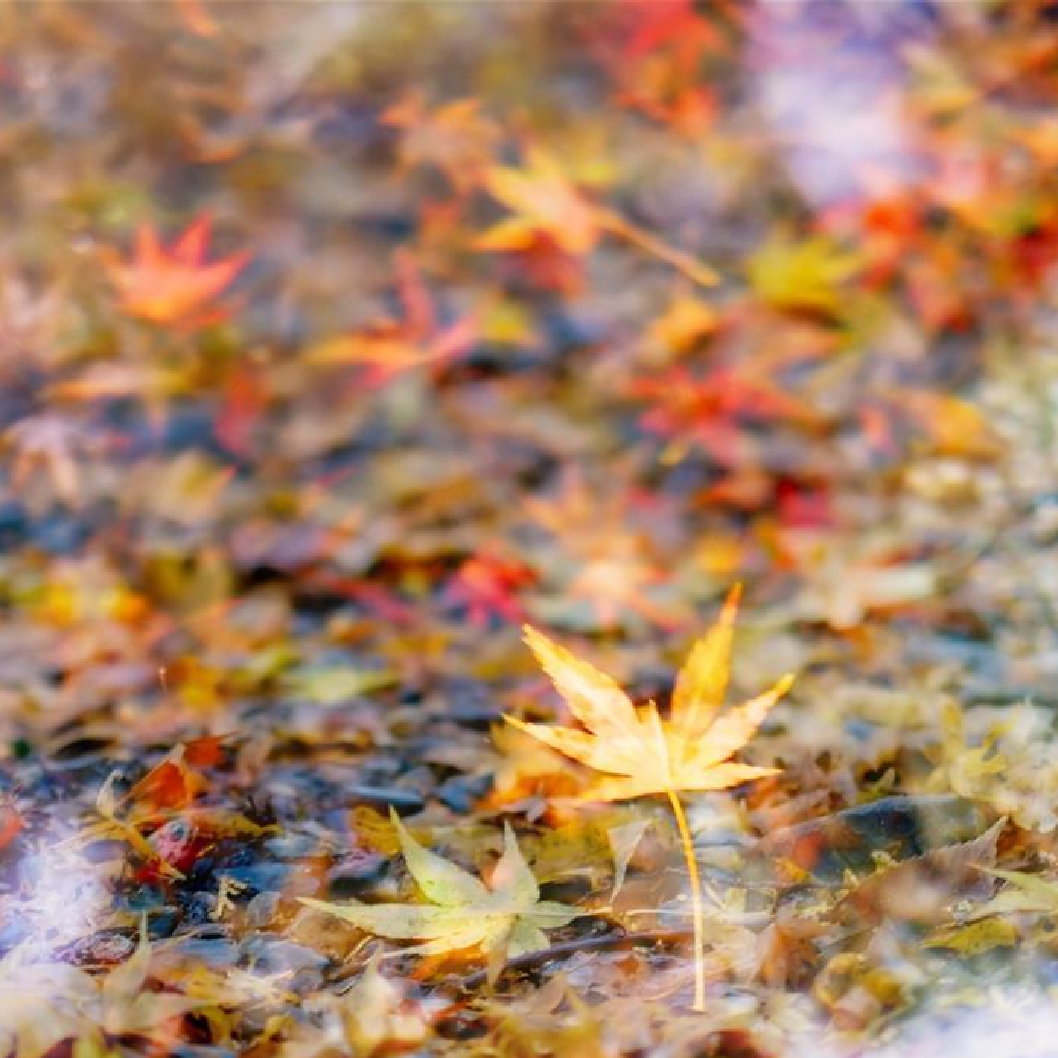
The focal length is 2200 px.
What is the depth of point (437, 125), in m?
0.738
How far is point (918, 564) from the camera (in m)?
0.610
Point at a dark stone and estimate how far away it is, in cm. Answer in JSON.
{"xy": [874, 834], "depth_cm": 46.3}
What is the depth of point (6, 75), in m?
0.723
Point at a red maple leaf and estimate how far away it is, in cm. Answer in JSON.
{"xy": [174, 277], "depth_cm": 71.5}
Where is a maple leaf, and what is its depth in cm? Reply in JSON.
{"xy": [659, 737], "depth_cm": 43.0}
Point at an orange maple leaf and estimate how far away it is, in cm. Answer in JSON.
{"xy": [567, 216], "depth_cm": 72.6}
